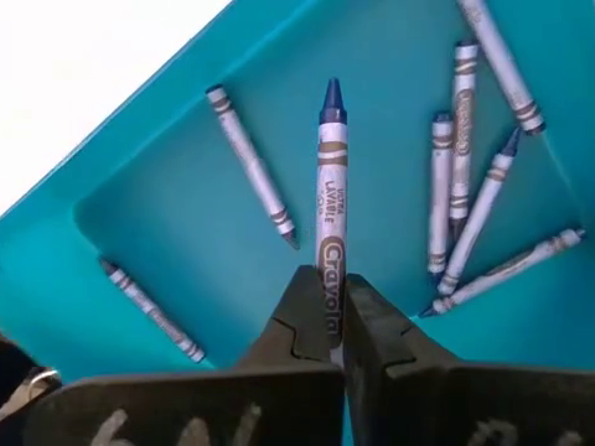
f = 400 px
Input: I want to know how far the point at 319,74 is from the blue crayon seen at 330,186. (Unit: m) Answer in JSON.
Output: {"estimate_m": 0.092}
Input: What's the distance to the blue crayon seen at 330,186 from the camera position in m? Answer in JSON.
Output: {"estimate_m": 0.100}
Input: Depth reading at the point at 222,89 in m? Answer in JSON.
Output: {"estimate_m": 0.177}
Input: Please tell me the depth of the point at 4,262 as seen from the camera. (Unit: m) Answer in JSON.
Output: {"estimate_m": 0.183}
